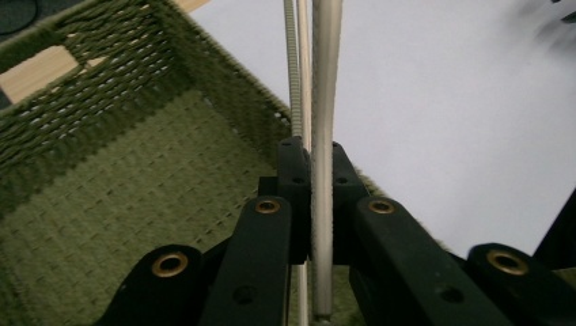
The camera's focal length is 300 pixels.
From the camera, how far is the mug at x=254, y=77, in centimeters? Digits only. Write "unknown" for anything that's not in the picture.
unknown
Tell me the distance from the viewpoint to the basket floor at x=122, y=204. I need it in centimeters. Digits only. Write "unknown" for anything that's not in the picture.
29.9
From where this photo was taken, how far away is point x=280, y=27, in centimeters? Digits only.
40.1
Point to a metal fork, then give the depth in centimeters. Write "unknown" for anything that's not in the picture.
unknown
